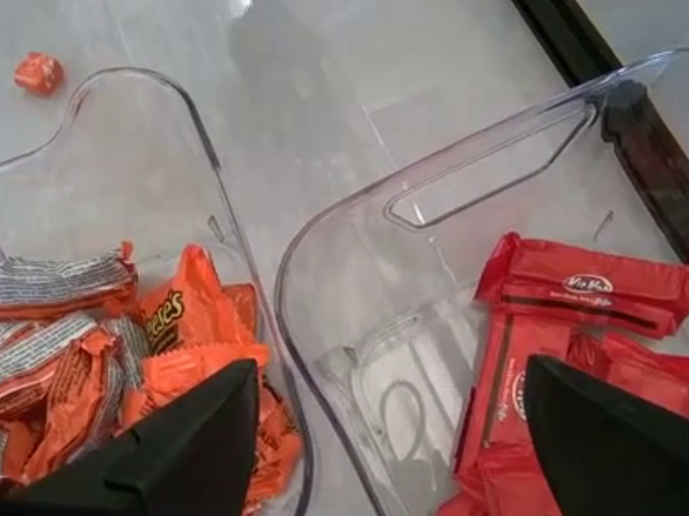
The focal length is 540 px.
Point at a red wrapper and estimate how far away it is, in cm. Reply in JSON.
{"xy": [556, 280], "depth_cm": 22.6}
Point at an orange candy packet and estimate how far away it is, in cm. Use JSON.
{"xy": [35, 290], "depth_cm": 23.6}
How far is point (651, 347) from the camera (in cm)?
24.0
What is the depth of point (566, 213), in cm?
26.6
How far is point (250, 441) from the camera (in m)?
0.096
